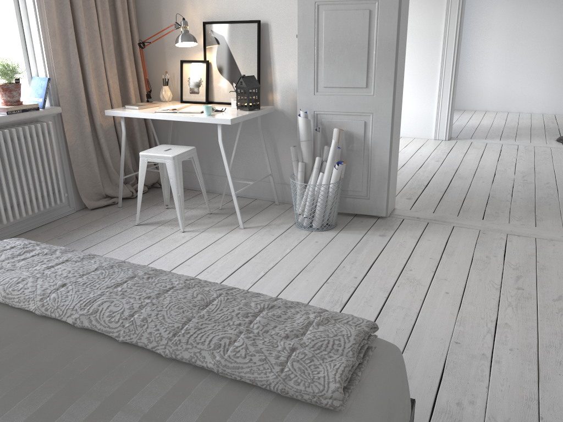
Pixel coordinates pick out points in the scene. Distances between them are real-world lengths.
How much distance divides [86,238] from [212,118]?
1.19 meters

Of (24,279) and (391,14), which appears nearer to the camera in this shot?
(24,279)

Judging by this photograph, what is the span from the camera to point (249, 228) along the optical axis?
3443 mm

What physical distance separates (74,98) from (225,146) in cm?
119

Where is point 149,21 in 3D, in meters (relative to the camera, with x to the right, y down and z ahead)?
(-1.09, -1.54, 4.00)

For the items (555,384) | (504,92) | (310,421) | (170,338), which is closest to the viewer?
(310,421)

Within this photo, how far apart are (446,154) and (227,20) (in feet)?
9.77

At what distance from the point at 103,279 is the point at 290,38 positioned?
2600mm

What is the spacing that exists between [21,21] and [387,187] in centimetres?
280

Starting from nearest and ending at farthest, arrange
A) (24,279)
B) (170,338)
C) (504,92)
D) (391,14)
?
(170,338) → (24,279) → (391,14) → (504,92)

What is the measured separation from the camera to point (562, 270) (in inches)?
110

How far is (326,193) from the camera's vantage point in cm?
333

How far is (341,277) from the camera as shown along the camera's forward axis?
274cm

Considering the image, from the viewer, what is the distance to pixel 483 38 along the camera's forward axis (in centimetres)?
811

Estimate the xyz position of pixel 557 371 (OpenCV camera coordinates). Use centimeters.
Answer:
(111, 65, 196)

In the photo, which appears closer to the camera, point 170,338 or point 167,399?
point 167,399

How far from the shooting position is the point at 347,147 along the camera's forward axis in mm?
3486

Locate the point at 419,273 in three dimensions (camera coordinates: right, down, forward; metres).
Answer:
(0.78, 0.37, 2.77)

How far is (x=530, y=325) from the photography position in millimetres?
2262

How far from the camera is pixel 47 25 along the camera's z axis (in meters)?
3.39

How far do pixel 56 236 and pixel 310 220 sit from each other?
1760 millimetres

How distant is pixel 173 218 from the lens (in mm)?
3653

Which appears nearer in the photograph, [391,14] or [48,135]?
[391,14]
